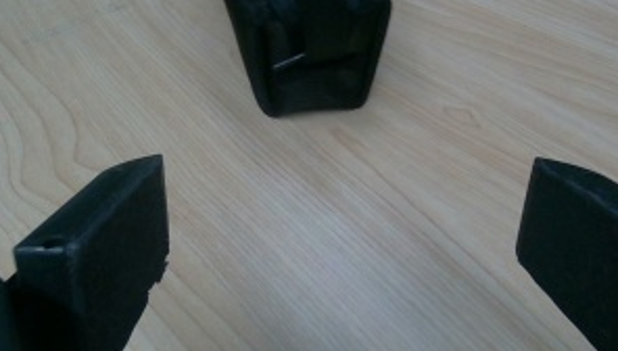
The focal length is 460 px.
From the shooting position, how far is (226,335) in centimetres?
16.5

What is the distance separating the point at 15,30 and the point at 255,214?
0.222 m

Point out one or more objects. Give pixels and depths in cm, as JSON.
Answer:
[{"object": "case", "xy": [305, 11], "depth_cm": 18.7}]

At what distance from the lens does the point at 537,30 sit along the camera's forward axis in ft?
0.964

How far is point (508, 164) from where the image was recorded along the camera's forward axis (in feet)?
0.719

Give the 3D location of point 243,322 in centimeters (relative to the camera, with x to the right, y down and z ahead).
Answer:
(-2.4, 5.4, 16.8)

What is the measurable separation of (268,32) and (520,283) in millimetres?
146

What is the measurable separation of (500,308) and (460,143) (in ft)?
0.283

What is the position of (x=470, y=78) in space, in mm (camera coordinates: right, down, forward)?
(93, -56, 261)

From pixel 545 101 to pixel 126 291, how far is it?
0.797 feet

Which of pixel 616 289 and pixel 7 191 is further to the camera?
pixel 7 191

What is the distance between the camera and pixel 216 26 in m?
0.293

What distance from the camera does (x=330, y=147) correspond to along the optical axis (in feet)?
0.738

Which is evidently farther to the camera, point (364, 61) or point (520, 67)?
point (520, 67)

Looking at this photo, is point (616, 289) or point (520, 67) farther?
point (520, 67)

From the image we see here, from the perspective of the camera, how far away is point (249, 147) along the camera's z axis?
0.224 meters

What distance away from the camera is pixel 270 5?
193mm

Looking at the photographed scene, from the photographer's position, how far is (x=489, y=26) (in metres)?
0.297
